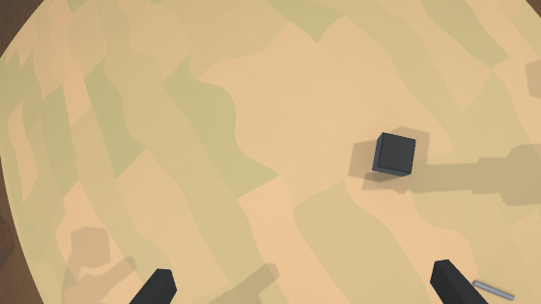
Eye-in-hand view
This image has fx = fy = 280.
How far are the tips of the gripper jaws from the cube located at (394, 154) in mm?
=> Roughly 122 mm
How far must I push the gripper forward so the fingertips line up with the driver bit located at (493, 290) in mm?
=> Roughly 67 mm
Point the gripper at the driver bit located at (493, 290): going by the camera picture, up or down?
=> Down
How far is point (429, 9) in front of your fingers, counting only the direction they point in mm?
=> Roughly 172 mm
